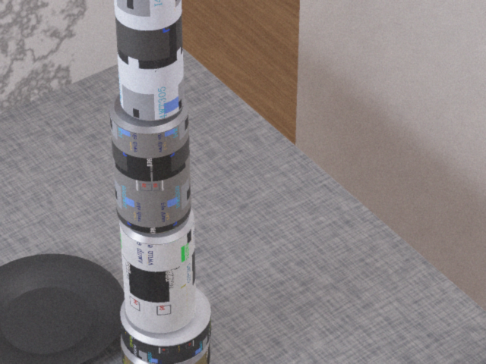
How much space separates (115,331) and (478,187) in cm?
54.6

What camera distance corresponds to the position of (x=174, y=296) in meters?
1.439

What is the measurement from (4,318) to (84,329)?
0.081 m

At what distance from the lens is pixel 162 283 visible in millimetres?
1424

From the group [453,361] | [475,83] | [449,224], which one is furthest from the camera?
[449,224]

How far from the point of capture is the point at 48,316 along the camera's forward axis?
5.178ft

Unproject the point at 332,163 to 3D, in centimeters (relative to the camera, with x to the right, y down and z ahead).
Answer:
(12.1, -2.5, 215.1)

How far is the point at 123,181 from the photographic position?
1360 millimetres

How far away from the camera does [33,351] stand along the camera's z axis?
154.4 cm

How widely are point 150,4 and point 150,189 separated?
7.35 inches

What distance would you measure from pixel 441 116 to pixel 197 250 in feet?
1.307

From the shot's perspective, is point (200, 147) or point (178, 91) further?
point (200, 147)

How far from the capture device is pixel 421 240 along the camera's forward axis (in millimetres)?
2041

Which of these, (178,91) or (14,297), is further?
(14,297)

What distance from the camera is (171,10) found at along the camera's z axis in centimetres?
124.9

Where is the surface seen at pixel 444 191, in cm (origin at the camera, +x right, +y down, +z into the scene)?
(24.6, 1.2, 195.1)

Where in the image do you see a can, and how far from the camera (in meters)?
[159,277], 1.419 meters

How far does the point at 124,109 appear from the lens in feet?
4.335
